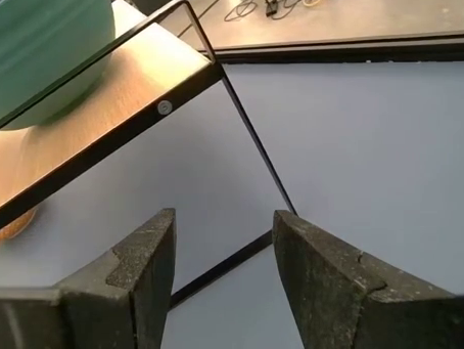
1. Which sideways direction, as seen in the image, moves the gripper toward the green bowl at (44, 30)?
left
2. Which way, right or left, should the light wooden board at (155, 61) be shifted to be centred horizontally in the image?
right
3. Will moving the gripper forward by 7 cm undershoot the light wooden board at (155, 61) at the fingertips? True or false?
true
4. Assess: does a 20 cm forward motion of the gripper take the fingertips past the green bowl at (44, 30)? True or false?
true
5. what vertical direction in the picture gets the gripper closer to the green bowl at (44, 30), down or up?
up
